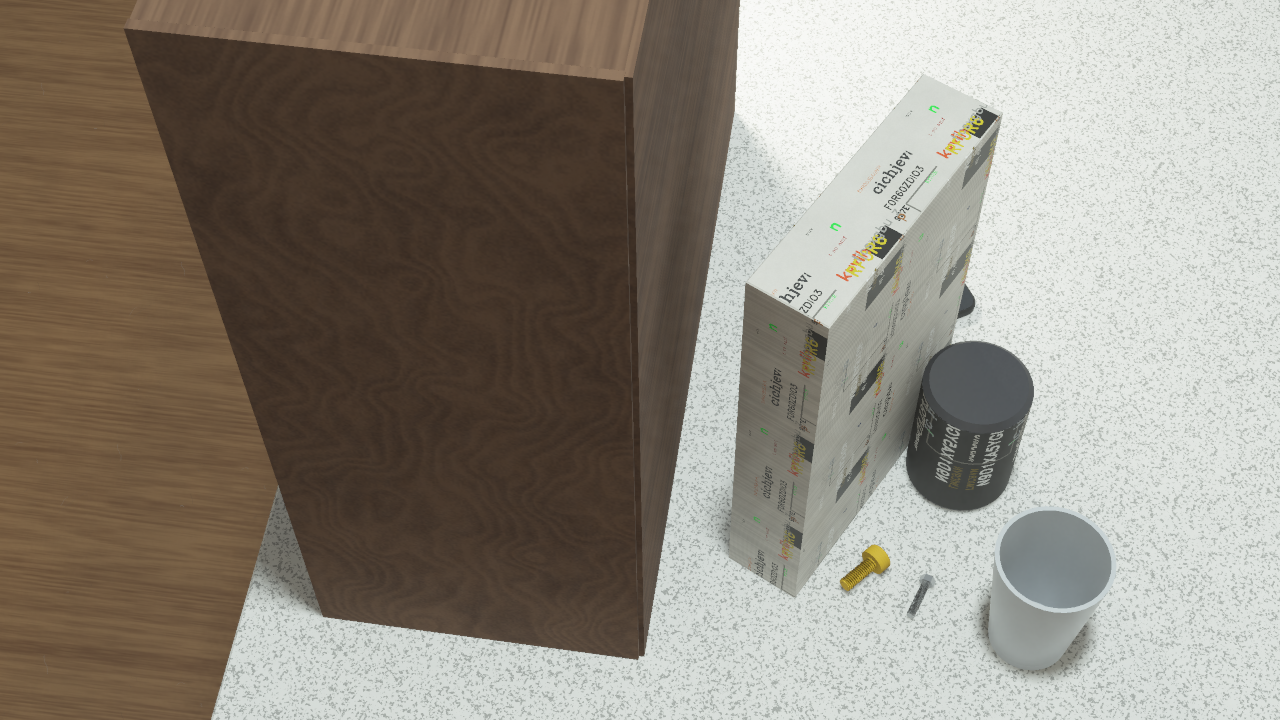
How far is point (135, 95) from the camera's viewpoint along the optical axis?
2406mm

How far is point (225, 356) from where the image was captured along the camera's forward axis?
216.8 centimetres

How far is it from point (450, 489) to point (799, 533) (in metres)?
0.241

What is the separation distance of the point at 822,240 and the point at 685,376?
0.296 metres

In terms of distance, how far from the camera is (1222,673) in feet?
3.998

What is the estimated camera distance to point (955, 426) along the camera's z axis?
120.5 cm

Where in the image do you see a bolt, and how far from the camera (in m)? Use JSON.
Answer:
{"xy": [869, 564], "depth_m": 1.252}

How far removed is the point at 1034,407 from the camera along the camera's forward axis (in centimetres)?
133.9

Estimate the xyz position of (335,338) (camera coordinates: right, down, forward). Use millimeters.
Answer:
(-160, -11, 962)

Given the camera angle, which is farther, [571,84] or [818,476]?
[818,476]

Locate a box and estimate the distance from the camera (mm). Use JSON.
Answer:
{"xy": [853, 329], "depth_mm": 1035}

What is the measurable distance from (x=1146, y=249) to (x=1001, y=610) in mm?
384

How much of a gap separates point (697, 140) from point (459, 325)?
281 millimetres

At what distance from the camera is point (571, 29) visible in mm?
785

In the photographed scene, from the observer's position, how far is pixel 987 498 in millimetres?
1279

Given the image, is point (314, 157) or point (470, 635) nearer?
point (314, 157)

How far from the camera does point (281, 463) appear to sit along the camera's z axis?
1082 mm

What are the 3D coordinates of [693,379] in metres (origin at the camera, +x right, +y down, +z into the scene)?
(0.040, 0.014, 1.356)

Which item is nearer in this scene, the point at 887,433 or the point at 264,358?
the point at 264,358
